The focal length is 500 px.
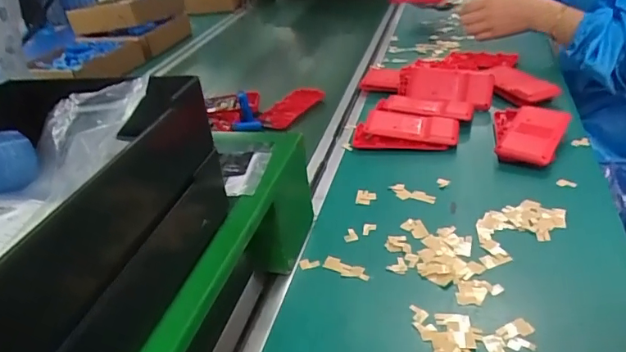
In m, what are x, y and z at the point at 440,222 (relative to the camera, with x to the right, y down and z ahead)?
(0.132, 0.048, 0.513)

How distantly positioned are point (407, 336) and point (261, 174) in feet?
0.587

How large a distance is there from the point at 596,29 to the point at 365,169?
1.480 feet

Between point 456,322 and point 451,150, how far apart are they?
0.272 m

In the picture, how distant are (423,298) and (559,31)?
62.4 cm

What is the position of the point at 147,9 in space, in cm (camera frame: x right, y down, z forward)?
(-38.8, -39.0, 115.9)

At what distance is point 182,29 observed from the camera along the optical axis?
127.0 centimetres

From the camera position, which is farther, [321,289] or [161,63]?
[161,63]

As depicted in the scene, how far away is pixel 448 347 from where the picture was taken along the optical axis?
0.384 metres

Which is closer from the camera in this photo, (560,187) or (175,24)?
(560,187)

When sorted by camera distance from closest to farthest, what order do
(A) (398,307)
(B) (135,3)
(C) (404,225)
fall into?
(A) (398,307), (C) (404,225), (B) (135,3)

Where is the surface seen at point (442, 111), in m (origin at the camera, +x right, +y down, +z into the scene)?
(0.178, -0.089, 0.685)

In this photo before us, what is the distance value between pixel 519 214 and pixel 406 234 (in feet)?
0.381

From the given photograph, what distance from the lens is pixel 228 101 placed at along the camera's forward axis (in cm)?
80.1

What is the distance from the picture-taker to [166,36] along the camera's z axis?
121.9 cm

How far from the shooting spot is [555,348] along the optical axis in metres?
0.375

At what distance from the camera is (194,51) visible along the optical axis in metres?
1.290

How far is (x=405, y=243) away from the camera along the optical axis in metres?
0.487

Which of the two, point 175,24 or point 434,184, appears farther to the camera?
point 175,24

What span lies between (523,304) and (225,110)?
52.9 cm

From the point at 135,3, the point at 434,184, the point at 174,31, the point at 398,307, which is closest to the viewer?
the point at 398,307

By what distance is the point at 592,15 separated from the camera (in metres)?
0.771

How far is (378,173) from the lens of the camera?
0.599 meters
